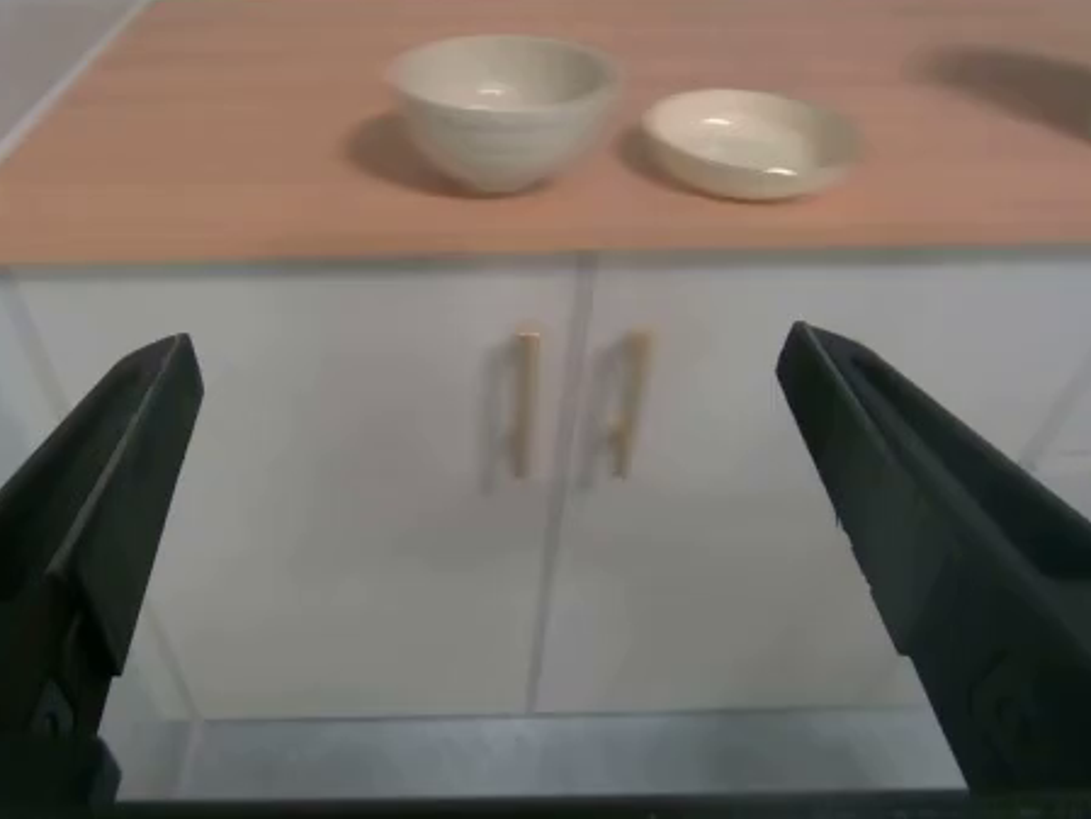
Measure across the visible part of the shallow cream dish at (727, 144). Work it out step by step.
Real span ≈ 14.6 cm
Edges: (641, 138), (850, 153)
Apparent span = √((850 - 641)² + (153 - 138)²) = 210 px
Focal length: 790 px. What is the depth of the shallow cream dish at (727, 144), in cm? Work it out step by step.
Depth = focal length × real span / apparent span = 790 × 14.6 / 210 = 54.9 cm
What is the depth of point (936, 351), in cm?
56.3
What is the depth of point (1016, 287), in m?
0.528
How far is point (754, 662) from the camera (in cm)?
84.3
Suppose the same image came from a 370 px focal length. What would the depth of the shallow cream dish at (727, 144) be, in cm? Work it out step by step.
Depth = focal length × real span / apparent span = 370 × 14.6 / 210 = 25.7 cm
